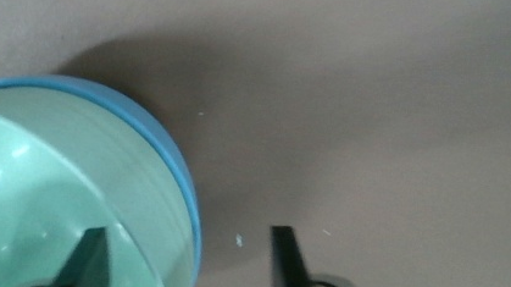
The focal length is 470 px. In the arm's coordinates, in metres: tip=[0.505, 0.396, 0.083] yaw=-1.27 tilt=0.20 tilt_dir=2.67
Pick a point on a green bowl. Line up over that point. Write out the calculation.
Green bowl: pixel (6, 172)
Spot straight below the gripper: (189, 248)
Gap right in the picture ≈ -0.096 m
Gap up in the picture ≈ 0.000 m
Picture right, in the arm's axes = (cos(yaw), sin(yaw)) = (cos(-1.27), sin(-1.27)) = (0.296, -0.955)
Picture up, in the arm's axes = (-sin(yaw), cos(yaw)) = (0.955, 0.296)
Move = gap right * picture right + gap up * picture up = -0.096 * (0.296, -0.955) + 0.000 * (0.955, 0.296) = (-0.028, 0.092) m
New position = tip + move = (0.505, 0.396) + (-0.028, 0.092) = (0.477, 0.488) m
Distance to move = sqrt((-0.028)^2 + 0.092^2) = 0.096 m
Lined up already (within 0.02 m)? 0.096 >= 0.02, so no
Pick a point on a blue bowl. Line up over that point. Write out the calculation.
Blue bowl: pixel (101, 95)
Spot straight below the gripper: (189, 248)
Gap right in the picture ≈ -0.040 m
Gap up in the picture ≈ 0.045 m
Picture right, in the arm's axes = (cos(yaw), sin(yaw)) = (cos(-1.27), sin(-1.27)) = (0.296, -0.955)
Picture up, in the arm's axes = (-sin(yaw), cos(yaw)) = (0.955, 0.296)
Move = gap right * picture right + gap up * picture up = -0.040 * (0.296, -0.955) + 0.045 * (0.955, 0.296) = (0.031, 0.052) m
New position = tip + move = (0.505, 0.396) + (0.031, 0.052) = (0.536, 0.448) m
Distance to move = sqrt(0.031^2 + 0.052^2) = 0.061 m
Lined up already (within 0.02 m)? 0.061 >= 0.02, so no
